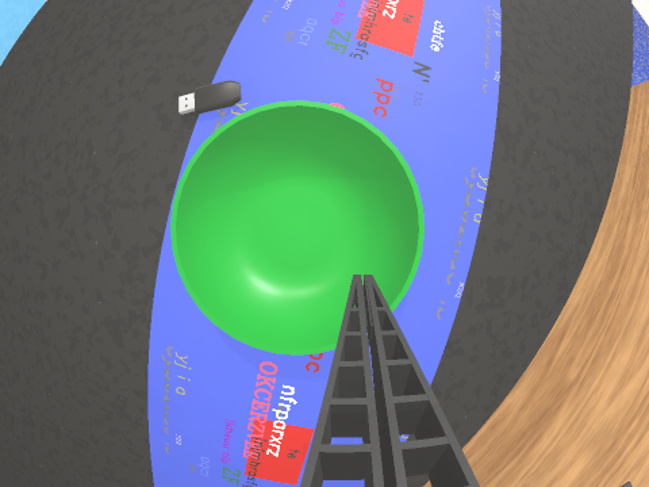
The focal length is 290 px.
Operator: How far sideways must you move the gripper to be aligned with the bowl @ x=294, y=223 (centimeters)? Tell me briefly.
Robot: Roughly 3.7 cm left.
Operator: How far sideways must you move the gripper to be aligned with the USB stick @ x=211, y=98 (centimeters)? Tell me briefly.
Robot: Roughly 9.1 cm left.
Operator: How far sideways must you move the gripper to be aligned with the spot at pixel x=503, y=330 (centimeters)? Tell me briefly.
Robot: Roughly 11.7 cm right.
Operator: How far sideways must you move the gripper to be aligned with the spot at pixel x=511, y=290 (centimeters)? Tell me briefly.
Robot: Roughly 12.1 cm right.
